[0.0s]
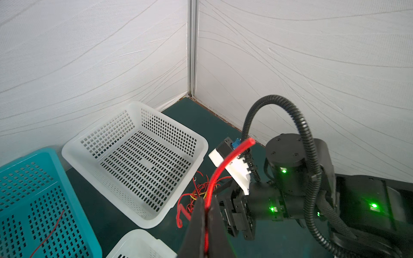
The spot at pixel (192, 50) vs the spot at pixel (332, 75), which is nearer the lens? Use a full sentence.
Of the spot at pixel (192, 50) and the spot at pixel (332, 75), the camera is closer to the spot at pixel (332, 75).
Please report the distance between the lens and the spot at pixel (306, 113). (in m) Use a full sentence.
From where the picture was taken, the spot at pixel (306, 113) is about 0.475 metres away.
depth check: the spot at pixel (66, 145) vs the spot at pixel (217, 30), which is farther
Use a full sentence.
Looking at the spot at pixel (66, 145) and the spot at pixel (217, 30), the one further back is the spot at pixel (217, 30).
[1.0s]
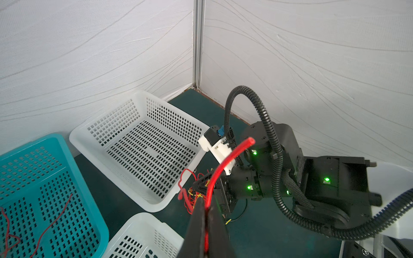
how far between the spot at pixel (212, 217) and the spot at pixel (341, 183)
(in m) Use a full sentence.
The Euclidean distance from the spot at pixel (212, 217) to the spot at pixel (341, 183) measures 0.187 metres.
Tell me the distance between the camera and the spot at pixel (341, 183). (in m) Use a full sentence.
The distance between the lens and the spot at pixel (341, 183) is 0.172 metres.
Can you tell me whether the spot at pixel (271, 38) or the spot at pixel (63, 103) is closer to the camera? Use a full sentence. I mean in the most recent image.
Of the two, the spot at pixel (271, 38) and the spot at pixel (63, 103), the one nearest the camera is the spot at pixel (63, 103).
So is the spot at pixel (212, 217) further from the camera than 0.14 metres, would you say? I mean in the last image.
Nope.
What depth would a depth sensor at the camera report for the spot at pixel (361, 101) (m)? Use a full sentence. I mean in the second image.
The spot at pixel (361, 101) has a depth from the camera of 0.382 metres.
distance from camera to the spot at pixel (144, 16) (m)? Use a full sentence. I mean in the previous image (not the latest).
From the lens, the spot at pixel (144, 16) is about 0.438 metres away.
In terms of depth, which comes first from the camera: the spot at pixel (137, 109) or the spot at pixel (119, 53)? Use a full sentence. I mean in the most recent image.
For the spot at pixel (137, 109) versus the spot at pixel (119, 53), closer to the camera is the spot at pixel (119, 53).
